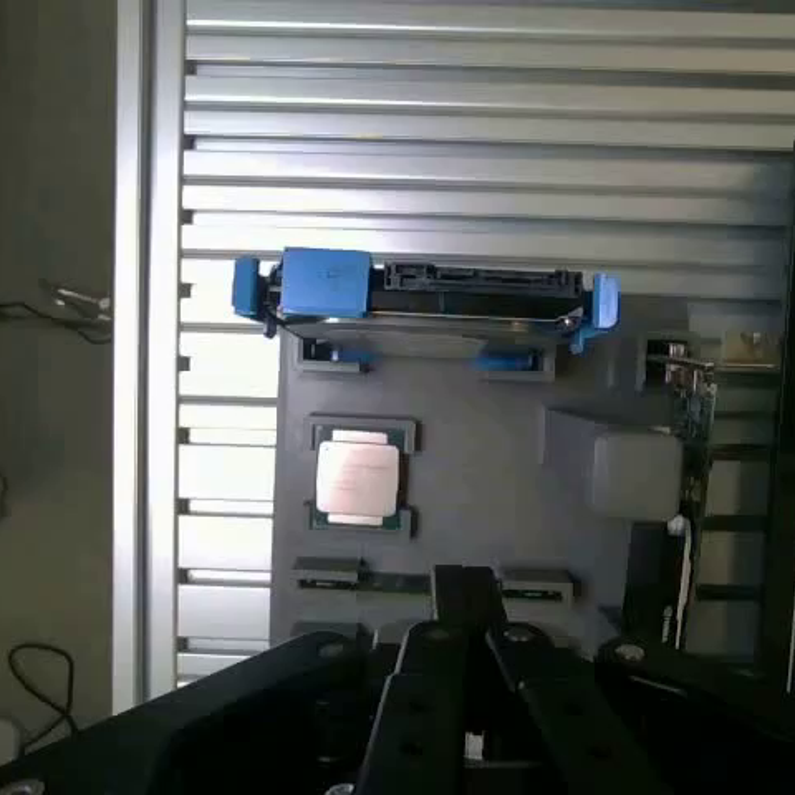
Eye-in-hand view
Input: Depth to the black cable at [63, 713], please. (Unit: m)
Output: 1.26 metres
